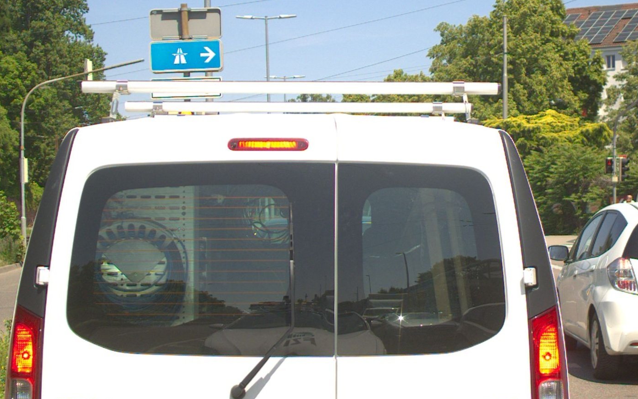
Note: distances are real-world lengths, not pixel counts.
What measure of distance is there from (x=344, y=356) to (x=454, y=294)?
1.77 feet

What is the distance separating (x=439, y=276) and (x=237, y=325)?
0.72 m

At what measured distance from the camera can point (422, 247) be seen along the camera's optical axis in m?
4.94

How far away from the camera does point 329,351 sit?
14.2 feet

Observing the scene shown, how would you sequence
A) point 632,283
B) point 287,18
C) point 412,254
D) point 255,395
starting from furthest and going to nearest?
point 287,18, point 632,283, point 412,254, point 255,395

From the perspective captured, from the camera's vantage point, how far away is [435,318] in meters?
4.97

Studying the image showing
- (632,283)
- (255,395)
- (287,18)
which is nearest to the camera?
(255,395)

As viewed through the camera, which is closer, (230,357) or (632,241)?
(230,357)

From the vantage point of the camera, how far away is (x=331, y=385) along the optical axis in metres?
4.35

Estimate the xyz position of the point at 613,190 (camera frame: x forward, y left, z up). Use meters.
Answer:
(65.92, -12.41, 0.39)

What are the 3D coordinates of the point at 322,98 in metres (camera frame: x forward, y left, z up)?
(4.68, -0.01, 0.30)

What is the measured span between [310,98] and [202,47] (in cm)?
2184

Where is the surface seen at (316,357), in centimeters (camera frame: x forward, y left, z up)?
(431, 1, -43)

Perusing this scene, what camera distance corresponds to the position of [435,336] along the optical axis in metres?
5.02

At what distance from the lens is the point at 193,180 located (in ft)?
14.7

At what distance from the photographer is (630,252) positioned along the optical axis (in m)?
13.0

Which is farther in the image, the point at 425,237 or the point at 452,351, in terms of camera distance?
the point at 425,237

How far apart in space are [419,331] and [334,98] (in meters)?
1.05

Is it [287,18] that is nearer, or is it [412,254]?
[412,254]

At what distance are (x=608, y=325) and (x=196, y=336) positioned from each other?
905 cm

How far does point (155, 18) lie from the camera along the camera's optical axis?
2590 centimetres

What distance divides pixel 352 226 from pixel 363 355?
36 cm

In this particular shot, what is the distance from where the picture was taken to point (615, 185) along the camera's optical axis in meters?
66.3
